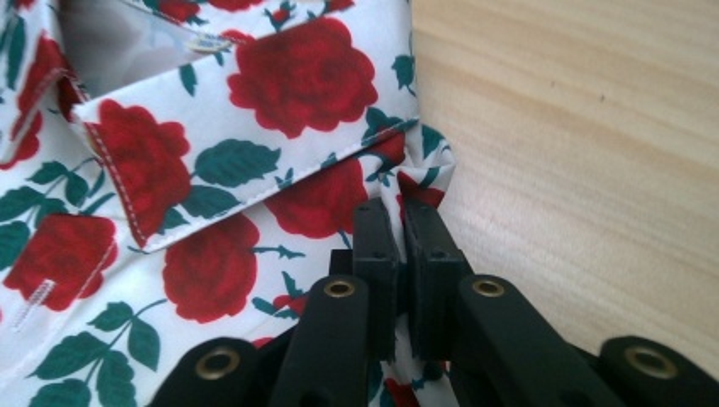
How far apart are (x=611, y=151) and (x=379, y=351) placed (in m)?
0.107

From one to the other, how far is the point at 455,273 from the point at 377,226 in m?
0.022

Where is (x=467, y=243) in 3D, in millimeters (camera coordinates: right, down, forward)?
(34, 13, 116)

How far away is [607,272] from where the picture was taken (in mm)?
112

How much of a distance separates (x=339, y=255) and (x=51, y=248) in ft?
0.249

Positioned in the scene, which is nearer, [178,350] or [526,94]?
[178,350]

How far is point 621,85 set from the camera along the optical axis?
13.3 centimetres

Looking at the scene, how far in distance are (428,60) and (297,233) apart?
8.6 cm

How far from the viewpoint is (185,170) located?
3.84 inches

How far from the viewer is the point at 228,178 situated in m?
0.103

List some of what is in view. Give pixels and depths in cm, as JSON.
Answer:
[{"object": "shirt", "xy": [406, 182], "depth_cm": 9.8}]

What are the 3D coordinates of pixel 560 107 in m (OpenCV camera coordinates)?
(0.072, -0.034, 0.130)

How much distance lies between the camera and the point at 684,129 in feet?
0.414

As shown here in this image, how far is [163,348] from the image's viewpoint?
9.6cm

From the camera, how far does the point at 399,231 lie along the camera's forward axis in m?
0.090

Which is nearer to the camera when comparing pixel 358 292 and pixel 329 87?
pixel 358 292

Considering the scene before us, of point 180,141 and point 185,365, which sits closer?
point 185,365

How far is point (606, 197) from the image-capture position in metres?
0.119
